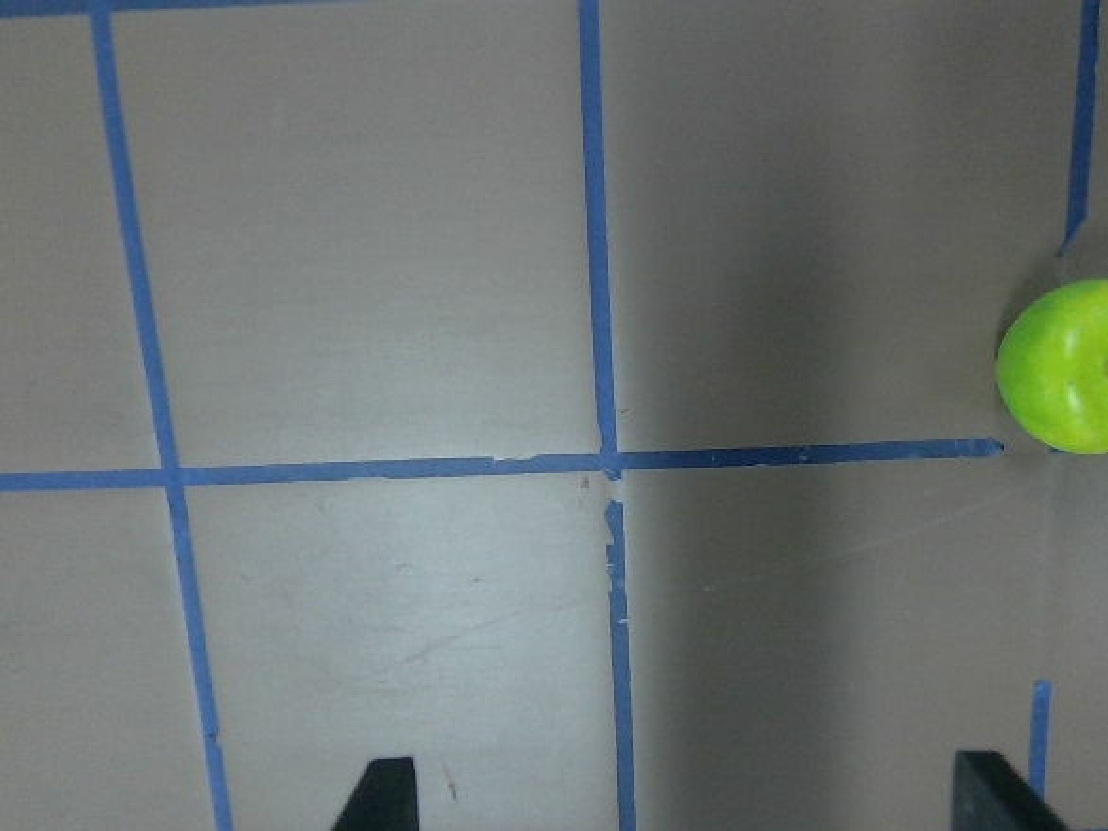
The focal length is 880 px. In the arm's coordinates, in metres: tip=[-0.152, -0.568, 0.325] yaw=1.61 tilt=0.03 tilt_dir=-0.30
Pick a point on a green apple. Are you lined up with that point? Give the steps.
Green apple: pixel (1095, 360)
Where the gripper would land: (643, 482)
Offset right in the picture ≈ 0.210 m
Offset up in the picture ≈ 0.064 m
Picture right, in the arm's axes = (cos(yaw), sin(yaw)) = (cos(1.61), sin(1.61)) = (-0.039, 0.999)
Picture up, in the arm's axes = (-sin(yaw), cos(yaw)) = (-0.999, -0.039)
Move = offset right × picture right + offset up × picture up = 0.210 × (-0.039, 0.999) + 0.064 × (-0.999, -0.039) = (-0.072, 0.207) m
Goal = tip + move = (-0.152, -0.568) + (-0.072, 0.207) = (-0.224, -0.361) m
Distance to move = √((-0.072)² + 0.207²) = 0.219 m
Lined up (within 0.02 m)? 0.219 ≥ 0.02, so no
